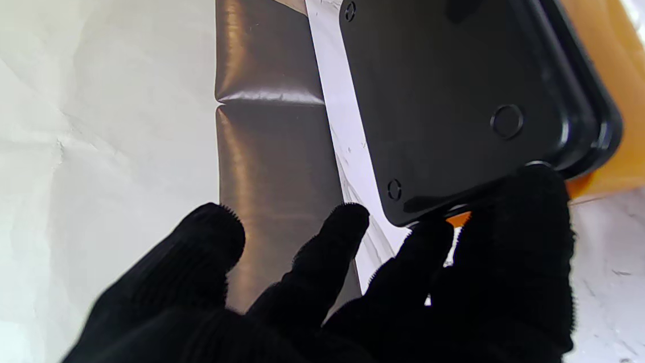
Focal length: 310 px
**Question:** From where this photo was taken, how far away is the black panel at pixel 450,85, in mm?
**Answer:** Depth: 122 millimetres.

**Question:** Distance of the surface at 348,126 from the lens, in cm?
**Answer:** It's 44.7 centimetres away.

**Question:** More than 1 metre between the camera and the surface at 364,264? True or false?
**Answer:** False

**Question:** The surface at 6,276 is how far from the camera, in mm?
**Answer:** I'd say 328 millimetres.

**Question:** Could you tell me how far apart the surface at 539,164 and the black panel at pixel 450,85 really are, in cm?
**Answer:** Roughly 4.8 centimetres in a straight line.

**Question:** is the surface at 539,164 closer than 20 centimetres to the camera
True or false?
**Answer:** True

